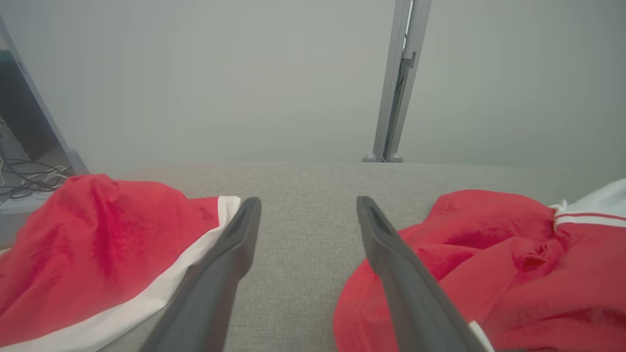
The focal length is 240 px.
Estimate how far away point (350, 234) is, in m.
0.251
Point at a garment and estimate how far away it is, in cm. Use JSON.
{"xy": [111, 241], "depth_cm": 20.4}
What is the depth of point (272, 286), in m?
0.204
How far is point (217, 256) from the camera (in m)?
0.074
